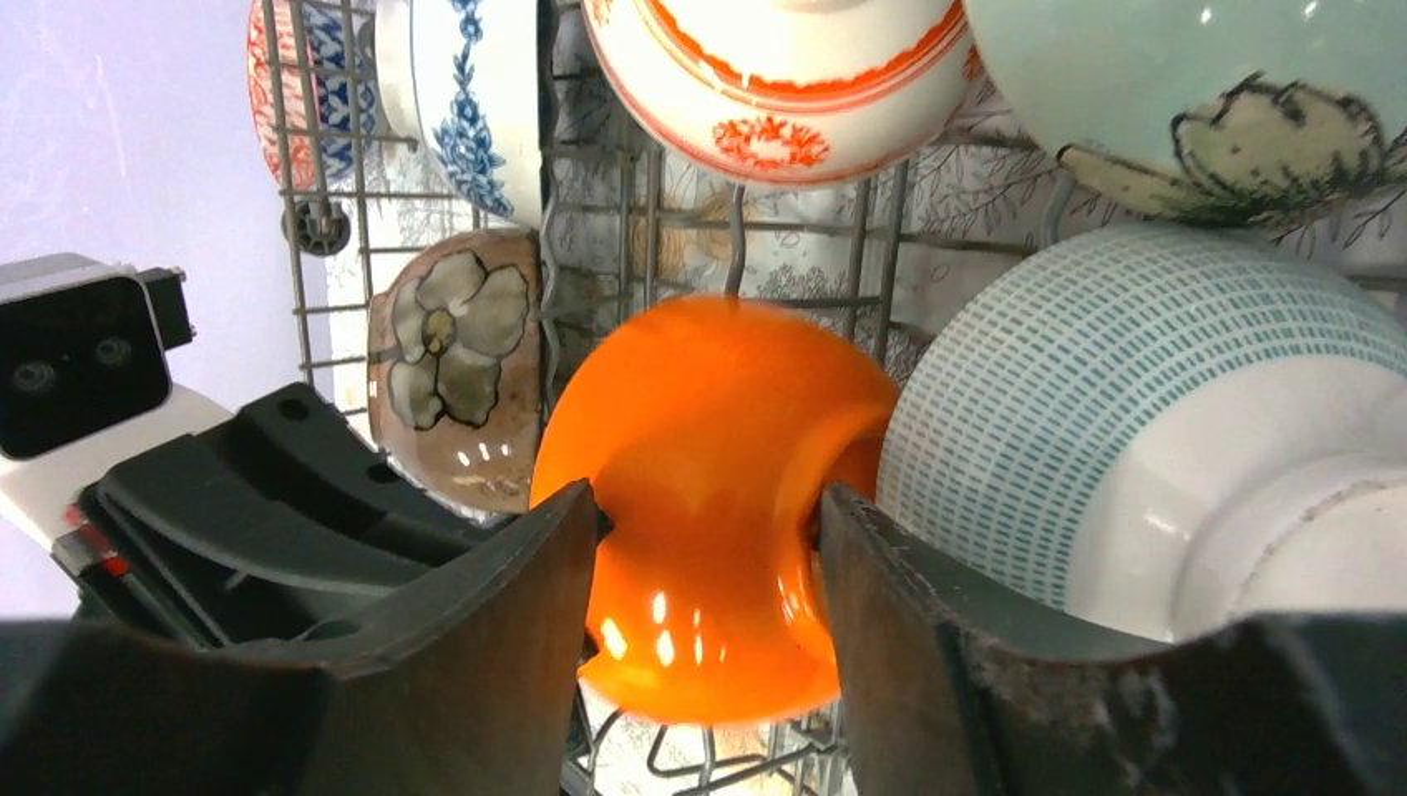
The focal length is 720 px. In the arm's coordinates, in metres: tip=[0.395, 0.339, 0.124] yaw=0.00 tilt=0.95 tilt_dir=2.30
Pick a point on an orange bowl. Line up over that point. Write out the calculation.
Orange bowl: at (725, 407)
Where the gripper would land: (706, 494)
Gap right in the picture ≈ 0.002 m
Gap up in the picture ≈ 0.018 m
Picture right, in the arm's axes = (cos(yaw), sin(yaw)) = (cos(0.00), sin(0.00)) = (1.000, 0.000)
Picture up, in the arm's axes = (-sin(yaw), cos(yaw)) = (0.000, 1.000)
Move = gap right × picture right + gap up × picture up = 0.002 × (1.000, 0.000) + 0.018 × (0.000, 1.000) = (0.002, 0.018) m
New position = tip + move = (0.395, 0.339) + (0.002, 0.018) = (0.397, 0.357) m
Length of the move = √(0.002² + 0.018²) = 0.018 m
Lined up before moving (within 0.02 m)? 0.018 < 0.02, so yes
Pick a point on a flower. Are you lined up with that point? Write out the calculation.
Flower: at (457, 307)
Where the gripper would land: (706, 494)
Gap right in the picture ≈ -0.158 m
Gap up in the picture ≈ 0.028 m
Picture right, in the arm's axes = (cos(yaw), sin(yaw)) = (cos(0.00), sin(0.00)) = (1.000, 0.000)
Picture up, in the arm's axes = (-sin(yaw), cos(yaw)) = (0.000, 1.000)
Move = gap right × picture right + gap up × picture up = -0.158 × (1.000, 0.000) + 0.028 × (0.000, 1.000) = (-0.158, 0.028) m
New position = tip + move = (0.395, 0.339) + (-0.158, 0.028) = (0.237, 0.367) m
Length of the move = √((-0.158)² + 0.028²) = 0.160 m
Lined up (within 0.02 m)? 0.160 ≥ 0.02, so no
